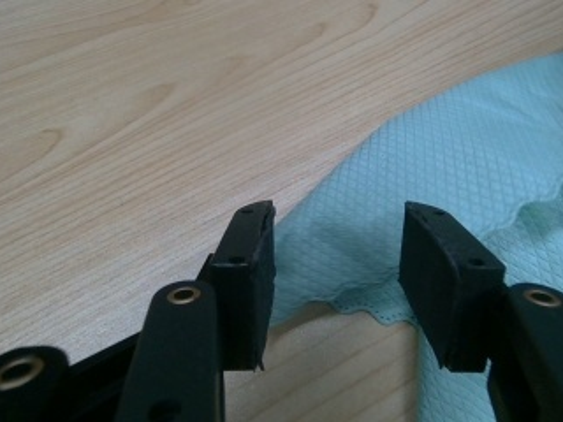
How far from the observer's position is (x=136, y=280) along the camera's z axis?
12.9 centimetres

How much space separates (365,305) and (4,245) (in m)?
0.124

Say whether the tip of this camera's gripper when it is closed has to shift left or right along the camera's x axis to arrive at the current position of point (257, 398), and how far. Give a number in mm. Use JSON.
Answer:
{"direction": "left", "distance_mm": 22}

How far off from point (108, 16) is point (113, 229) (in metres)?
0.128

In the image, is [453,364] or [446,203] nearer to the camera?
[453,364]

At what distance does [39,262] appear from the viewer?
0.133 meters

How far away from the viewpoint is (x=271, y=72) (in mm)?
179

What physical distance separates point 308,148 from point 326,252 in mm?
60

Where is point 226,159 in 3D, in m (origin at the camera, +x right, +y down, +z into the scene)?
(-0.022, -0.021, 0.154)

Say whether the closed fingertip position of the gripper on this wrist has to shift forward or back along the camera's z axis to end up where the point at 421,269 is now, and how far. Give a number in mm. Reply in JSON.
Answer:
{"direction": "back", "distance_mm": 27}

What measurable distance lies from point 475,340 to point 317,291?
0.043 meters

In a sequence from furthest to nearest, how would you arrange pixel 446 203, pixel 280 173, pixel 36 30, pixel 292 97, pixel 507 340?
pixel 36 30 → pixel 292 97 → pixel 280 173 → pixel 446 203 → pixel 507 340

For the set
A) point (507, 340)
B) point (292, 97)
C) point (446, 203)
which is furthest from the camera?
point (292, 97)

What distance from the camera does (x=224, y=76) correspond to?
0.584 feet

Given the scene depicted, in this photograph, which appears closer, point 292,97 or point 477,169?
point 477,169

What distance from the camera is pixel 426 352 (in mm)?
112

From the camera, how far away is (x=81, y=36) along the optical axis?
0.637ft

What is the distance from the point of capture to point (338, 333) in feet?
0.388

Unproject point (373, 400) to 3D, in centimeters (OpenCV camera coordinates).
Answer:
(2.7, 5.5, 10.8)

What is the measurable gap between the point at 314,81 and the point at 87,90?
0.102 meters

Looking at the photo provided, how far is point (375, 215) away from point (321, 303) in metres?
0.030

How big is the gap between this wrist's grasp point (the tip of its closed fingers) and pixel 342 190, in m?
0.015

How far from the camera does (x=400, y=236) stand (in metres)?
0.110

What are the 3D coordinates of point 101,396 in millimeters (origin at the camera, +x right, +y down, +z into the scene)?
(-29, 30, 64)

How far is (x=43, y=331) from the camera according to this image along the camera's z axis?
0.121m

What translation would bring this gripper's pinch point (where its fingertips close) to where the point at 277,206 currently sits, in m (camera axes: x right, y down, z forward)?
(-0.017, -0.009, 0.029)

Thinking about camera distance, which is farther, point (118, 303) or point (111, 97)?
point (111, 97)
